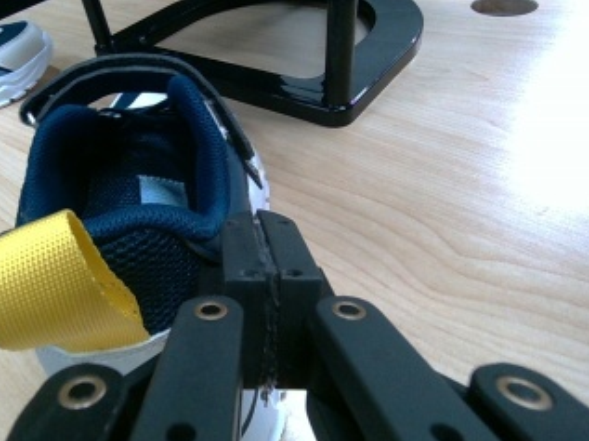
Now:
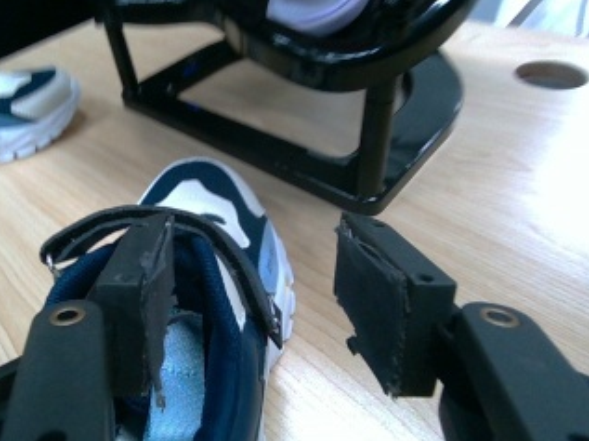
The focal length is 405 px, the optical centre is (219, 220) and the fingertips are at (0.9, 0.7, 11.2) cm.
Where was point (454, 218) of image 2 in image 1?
[419, 122]
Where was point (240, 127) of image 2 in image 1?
[213, 63]
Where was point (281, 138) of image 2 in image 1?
[254, 68]
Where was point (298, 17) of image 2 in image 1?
out of view
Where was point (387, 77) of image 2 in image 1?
out of view
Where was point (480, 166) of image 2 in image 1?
[442, 80]
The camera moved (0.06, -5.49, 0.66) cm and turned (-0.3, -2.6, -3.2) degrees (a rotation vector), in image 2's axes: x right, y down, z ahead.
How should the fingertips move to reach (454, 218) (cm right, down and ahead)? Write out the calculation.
In image 1: (419, 122)
Lens distortion: small
Corrected for the turn = (419, 122) rotated by (0.3, 2.6, 3.2) degrees = (448, 129)
Disparity in y = 129 − 218 = -89 px
Pixels from centre = 129 − 220 = -91 px
Depth = (focal length × move down − pixels from centre × move ahead) ÷ disparity = (405 × (-5.49) − (-91) × 0.66) ÷ (-89) = (-2223.45 − (-60.06)) ÷ (-89) = -2163.39 ÷ (-89) = 24.3 cm
Right of the camera = (x − centre x) × depth ÷ focal length = (454 − 219) × 24.3 ÷ 405 = 14.1 cm
Down from the camera = (y − centre y) × depth ÷ focal length = (218 − 220) × 24.3 ÷ 405 = -0.1 cm
Offset = (right, down, depth) − fingertips = (14.1, -0.1, 24.3) − (0.9, 0.7, 11.2) = (13.2, -0.8, 13.1) cm
Between the fingers? no
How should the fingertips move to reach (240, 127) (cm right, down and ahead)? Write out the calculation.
In image 1: (213, 63)
Lens distortion: small
Corrected for the turn = (213, 63) rotated by (0.3, 2.6, 3.2) degrees = (240, 61)
Disparity in y = 61 − 127 = -66 px
Pixels from centre = 61 − 220 = -159 px
Depth = (focal length × move down − pixels from centre × move ahead) ÷ disparity = (405 × (-5.49) − (-159) × 0.66) ÷ (-66) = (-2223.45 − (-104.94)) ÷ (-66) = -2118.51 ÷ (-66) = 32.1 cm
Right of the camera = (x − centre x) × depth ÷ focal length = (240 − 219) × 32.1 ÷ 405 = 1.7 cm
Down from the camera = (y − centre y) × depth ÷ focal length = (127 − 220) × 32.1 ÷ 405 = -7.4 cm
Offset = (right, down, depth) − fingertips = (1.7, -7.4, 32.1) − (0.9, 0.7, 11.2) = (0.8, -8.1, 20.9) cm
Between the fingers? no
